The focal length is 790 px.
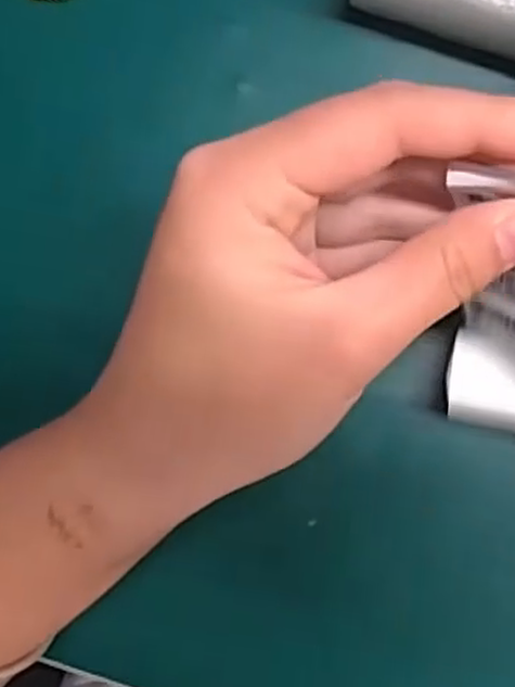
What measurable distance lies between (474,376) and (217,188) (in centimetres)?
10.0

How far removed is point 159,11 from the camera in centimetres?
27.0

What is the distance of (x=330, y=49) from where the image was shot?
26.0 cm

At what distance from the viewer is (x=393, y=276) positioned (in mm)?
172

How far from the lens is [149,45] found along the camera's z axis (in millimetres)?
273

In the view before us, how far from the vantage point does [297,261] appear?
0.176m

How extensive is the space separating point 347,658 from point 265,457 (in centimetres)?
10.9

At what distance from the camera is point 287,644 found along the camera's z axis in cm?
26.1

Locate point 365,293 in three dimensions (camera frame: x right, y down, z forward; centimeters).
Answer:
(2.4, -1.1, 17.2)

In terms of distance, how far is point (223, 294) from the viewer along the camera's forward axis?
0.170 m

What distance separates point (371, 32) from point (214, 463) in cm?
15.9

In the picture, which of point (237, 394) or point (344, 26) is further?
point (344, 26)

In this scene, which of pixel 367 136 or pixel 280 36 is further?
pixel 280 36

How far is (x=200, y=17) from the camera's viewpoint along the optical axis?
10.50 inches

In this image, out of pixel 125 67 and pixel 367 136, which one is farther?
pixel 125 67

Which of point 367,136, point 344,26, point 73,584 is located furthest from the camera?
point 344,26

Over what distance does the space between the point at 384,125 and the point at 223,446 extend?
0.078 meters

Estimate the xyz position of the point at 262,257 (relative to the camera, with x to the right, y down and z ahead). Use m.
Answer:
(0.001, -0.019, 0.169)

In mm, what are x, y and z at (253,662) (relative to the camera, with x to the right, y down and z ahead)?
(-1, 103, 261)

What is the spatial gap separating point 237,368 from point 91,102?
153 millimetres

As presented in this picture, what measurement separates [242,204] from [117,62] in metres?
0.140

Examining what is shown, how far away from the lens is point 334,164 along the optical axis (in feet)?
0.534

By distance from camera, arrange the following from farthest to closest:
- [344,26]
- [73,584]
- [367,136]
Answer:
[344,26] → [73,584] → [367,136]
